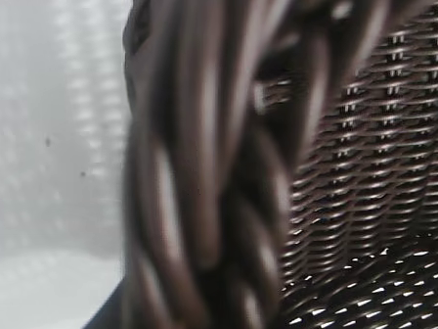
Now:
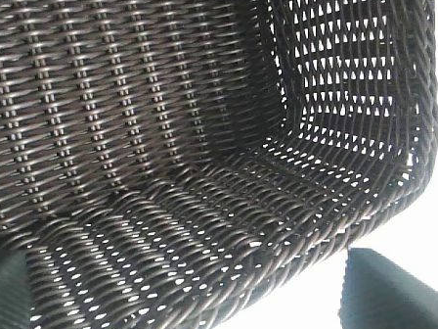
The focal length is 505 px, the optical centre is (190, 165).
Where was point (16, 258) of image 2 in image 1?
on the gripper
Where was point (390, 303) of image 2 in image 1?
on the gripper
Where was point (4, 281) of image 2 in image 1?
on the gripper
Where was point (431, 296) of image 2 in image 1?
on the gripper
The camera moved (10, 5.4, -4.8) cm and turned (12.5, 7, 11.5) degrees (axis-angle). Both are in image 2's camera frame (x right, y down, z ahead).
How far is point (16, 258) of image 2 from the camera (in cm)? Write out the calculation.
In image 1: it moves with the camera, so can't triangulate
Depth by eye ≈ 10.7 cm
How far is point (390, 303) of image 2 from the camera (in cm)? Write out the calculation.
In image 1: it moves with the camera, so can't triangulate
Depth by eye ≈ 10.5 cm
